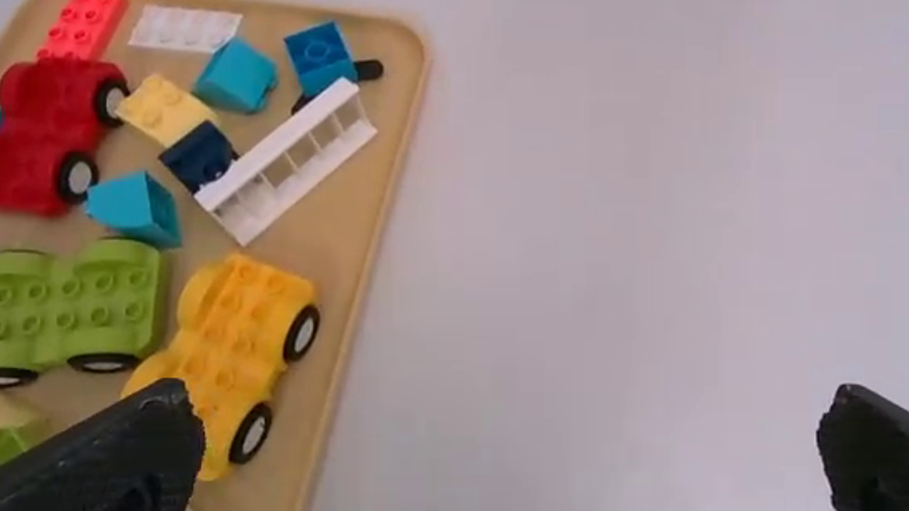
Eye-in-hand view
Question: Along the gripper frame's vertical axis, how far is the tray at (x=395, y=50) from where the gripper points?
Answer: Down: 3.0 centimetres

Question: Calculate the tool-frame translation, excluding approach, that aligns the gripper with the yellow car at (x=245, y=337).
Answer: Left: 12.2 centimetres, down: 12.4 centimetres

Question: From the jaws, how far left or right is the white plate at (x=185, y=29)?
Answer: Left: 19.9 centimetres

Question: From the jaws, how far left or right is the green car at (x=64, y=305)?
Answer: Left: 21.3 centimetres

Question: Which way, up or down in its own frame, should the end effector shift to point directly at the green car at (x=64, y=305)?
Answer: Down

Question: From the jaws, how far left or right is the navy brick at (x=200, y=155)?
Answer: Left: 15.8 centimetres

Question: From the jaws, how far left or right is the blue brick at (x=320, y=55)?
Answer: Left: 10.8 centimetres

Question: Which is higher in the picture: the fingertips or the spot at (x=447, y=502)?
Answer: The fingertips

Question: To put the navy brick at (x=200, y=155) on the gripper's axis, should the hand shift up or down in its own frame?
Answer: Down

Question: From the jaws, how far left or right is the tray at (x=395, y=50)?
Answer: Left: 6.8 centimetres

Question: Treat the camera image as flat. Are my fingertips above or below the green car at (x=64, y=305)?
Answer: Below

